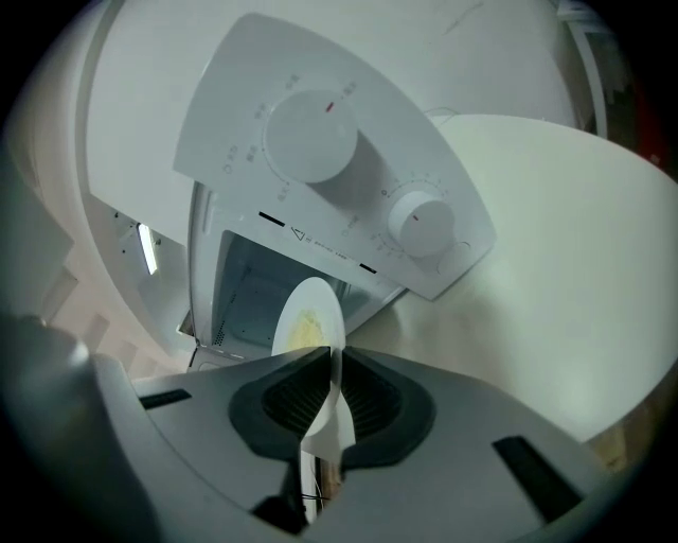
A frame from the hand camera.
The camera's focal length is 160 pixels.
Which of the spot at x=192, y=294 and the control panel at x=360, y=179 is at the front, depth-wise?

The control panel at x=360, y=179 is in front.

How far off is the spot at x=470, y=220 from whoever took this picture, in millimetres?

Looks like 94 millimetres.

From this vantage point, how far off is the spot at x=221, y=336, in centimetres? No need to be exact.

It's about 28 centimetres away.

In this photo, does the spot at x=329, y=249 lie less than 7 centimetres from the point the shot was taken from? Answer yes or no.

No.

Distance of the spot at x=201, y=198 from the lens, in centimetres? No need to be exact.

The spot at x=201, y=198 sits about 10 centimetres away.

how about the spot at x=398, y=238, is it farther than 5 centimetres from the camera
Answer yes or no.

Yes.

